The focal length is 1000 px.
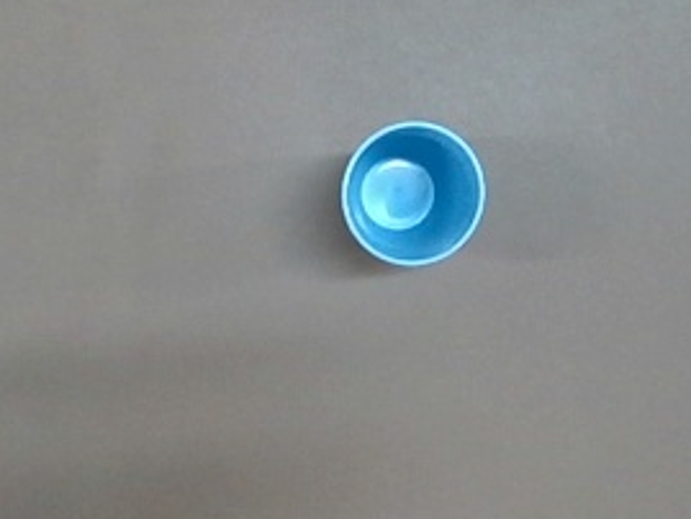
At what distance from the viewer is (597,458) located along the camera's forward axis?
674mm

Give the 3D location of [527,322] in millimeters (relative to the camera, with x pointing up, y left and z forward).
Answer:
(-42, -120, 666)

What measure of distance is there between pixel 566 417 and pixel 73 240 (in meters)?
0.350

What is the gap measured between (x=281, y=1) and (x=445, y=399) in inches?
11.11

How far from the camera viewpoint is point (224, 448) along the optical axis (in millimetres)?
668

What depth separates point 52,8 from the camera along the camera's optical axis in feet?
2.099

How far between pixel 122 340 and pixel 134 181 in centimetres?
10.7

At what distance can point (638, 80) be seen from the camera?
0.653 m

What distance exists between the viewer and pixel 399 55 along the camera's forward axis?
25.53 inches

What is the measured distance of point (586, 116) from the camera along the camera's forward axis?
2.147 feet

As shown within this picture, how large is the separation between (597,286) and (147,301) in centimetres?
29.8

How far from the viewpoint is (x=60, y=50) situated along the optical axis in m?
0.642

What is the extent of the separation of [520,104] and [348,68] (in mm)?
113

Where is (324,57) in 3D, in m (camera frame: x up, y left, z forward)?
(0.129, 0.014, 0.647)

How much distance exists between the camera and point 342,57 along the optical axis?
0.648 m

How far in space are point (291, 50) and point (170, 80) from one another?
8.1 centimetres

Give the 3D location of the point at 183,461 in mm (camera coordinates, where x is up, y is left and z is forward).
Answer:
(-138, 111, 668)

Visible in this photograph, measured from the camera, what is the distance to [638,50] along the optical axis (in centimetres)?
65.1
